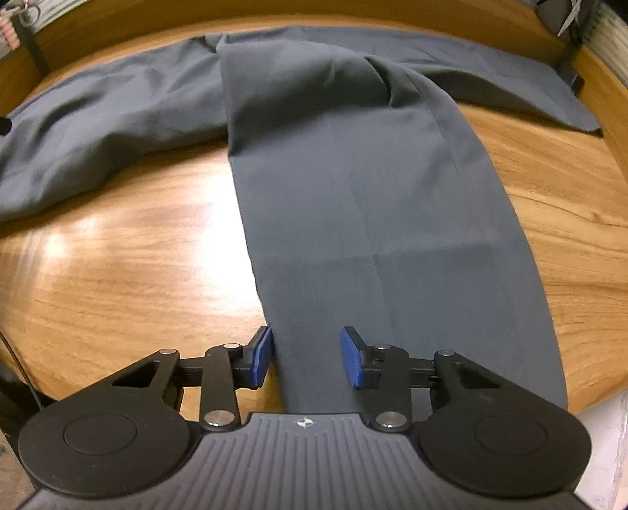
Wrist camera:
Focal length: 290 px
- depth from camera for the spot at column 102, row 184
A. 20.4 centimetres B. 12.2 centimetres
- A. 20.4 centimetres
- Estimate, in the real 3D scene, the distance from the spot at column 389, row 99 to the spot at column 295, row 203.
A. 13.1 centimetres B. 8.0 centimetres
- A. 13.1 centimetres
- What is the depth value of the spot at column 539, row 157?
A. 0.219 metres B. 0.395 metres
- A. 0.219 metres
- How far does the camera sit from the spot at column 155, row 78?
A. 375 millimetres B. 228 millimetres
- B. 228 millimetres
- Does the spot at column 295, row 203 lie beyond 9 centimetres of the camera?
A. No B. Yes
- B. Yes
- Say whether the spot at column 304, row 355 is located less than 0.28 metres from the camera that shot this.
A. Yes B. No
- A. Yes
